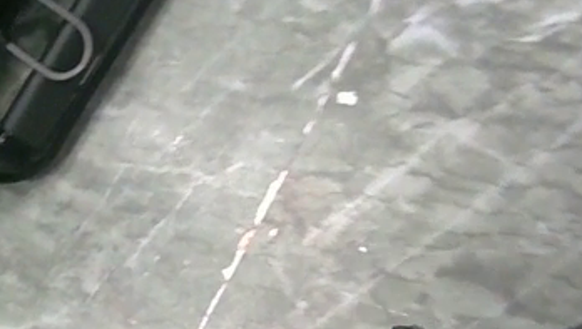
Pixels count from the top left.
more distant of pixel 4,226 / pixel 549,86	pixel 4,226
lens-to-pixel 338,144 distance (millimetres)	296
point-to-point distance pixel 520,82–pixel 248,209 (millimetres)	113
distance from pixel 338,144 to pixel 4,226 (millimetres)	160
pixel 549,86 / pixel 99,67 distance (millimetres)	181
pixel 154,226 depth value (millimetres)	308
pixel 520,82 z distance from camera (millimetres)	284
pixel 99,67 depth estimate (millimetres)	317
